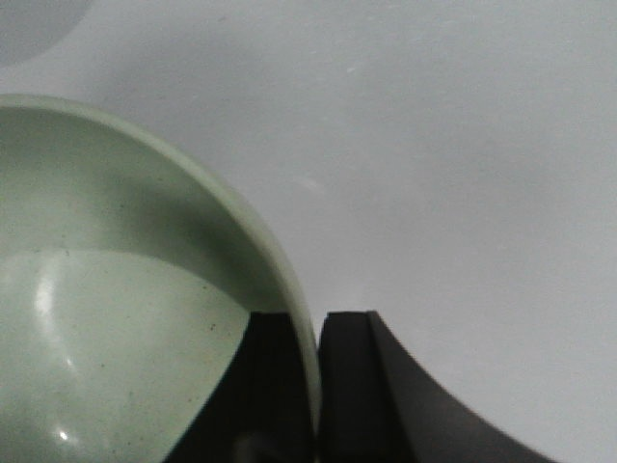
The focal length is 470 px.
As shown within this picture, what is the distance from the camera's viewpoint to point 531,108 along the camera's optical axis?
0.172 meters

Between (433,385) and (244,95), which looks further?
(244,95)

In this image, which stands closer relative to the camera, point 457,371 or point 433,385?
point 433,385

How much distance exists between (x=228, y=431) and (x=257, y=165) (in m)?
0.124

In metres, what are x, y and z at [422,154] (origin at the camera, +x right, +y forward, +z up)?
(0.042, 0.178, 0.025)

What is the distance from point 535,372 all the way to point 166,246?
138 mm

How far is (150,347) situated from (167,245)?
0.030 metres

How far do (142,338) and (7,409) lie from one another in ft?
0.138

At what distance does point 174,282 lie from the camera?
0.140 m

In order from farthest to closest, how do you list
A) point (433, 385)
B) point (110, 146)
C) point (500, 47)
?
1. point (500, 47)
2. point (110, 146)
3. point (433, 385)

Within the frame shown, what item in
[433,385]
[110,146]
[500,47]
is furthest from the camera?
[500,47]

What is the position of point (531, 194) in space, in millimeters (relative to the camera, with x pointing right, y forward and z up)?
(80, 173, 10)

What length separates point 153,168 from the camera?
0.131 meters

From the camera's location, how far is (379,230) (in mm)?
181

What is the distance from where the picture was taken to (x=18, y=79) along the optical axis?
0.203 metres

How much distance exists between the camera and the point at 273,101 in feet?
0.599

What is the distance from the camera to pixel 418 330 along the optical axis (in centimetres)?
18.0

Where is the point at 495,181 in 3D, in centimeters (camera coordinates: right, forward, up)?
(6.7, 17.5, 1.5)

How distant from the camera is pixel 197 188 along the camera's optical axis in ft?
0.446

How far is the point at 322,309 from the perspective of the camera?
0.606 feet

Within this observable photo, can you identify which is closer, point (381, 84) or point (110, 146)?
point (110, 146)

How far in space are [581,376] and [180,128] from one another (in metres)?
0.177

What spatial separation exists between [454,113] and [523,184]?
1.42 inches
